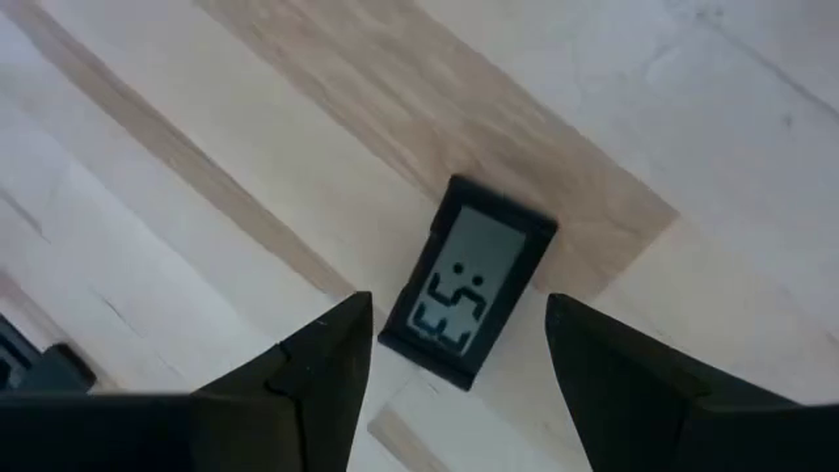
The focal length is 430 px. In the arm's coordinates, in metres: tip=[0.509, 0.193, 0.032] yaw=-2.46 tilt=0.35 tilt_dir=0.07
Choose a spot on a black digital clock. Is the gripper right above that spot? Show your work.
Black digital clock: pixel (490, 236)
Where the gripper would land: (476, 284)
Error right in the image ≈ 0.005 m
Error up in the image ≈ 0.015 m
Image right, in the arm's axes = (cos(yaw), sin(yaw)) = (cos(-2.46), sin(-2.46)) = (-0.777, -0.630)
Image up, in the arm's axes = (-sin(yaw), cos(yaw)) = (0.630, -0.777)
Move = error right × image right + error up × image up = 0.005 × (-0.777, -0.630) + 0.015 × (0.630, -0.777) = (0.006, -0.015) m
Target = tip + move = (0.509, 0.193) + (0.006, -0.015) = (0.515, 0.178) m
Length of the move = √(0.006² + (-0.015)²) = 0.016 m
Lined up (within 0.02 m)? 0.016 < 0.02, so yes
